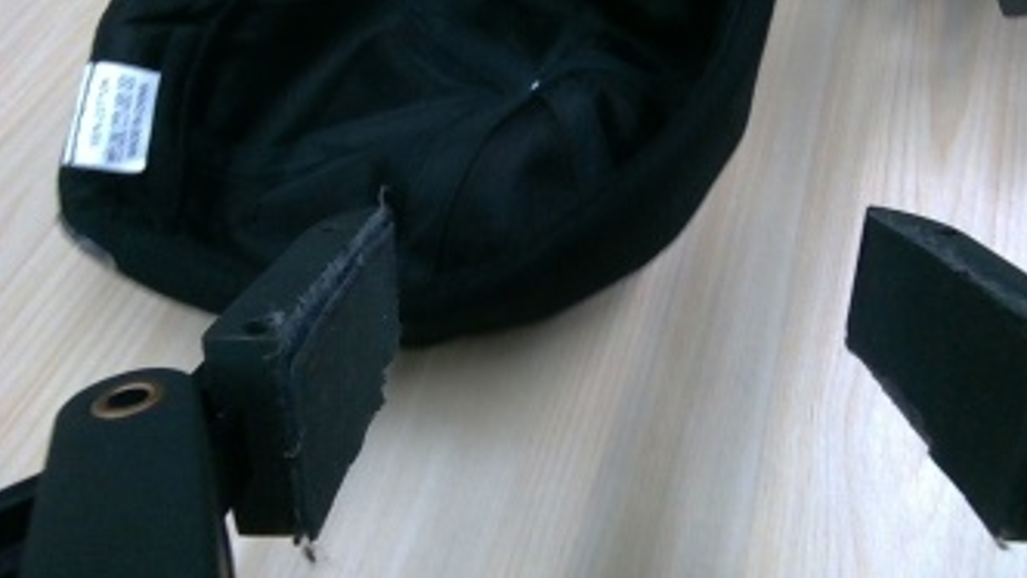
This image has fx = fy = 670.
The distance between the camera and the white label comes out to 0.191 metres.
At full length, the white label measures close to 0.033 metres.
